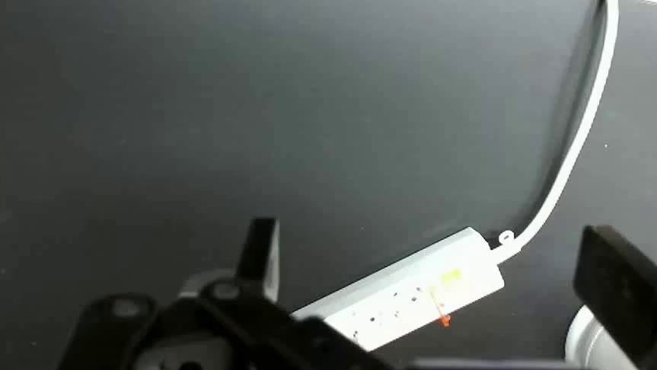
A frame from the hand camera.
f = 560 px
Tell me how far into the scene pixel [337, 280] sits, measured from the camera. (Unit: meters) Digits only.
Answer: 0.522
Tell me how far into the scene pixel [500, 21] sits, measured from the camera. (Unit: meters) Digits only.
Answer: 0.474
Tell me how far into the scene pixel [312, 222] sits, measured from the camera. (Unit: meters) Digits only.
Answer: 0.504
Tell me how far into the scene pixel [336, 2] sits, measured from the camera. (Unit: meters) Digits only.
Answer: 0.454
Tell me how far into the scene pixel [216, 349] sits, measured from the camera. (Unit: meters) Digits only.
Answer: 0.113
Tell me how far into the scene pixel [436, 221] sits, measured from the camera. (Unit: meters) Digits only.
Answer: 0.517
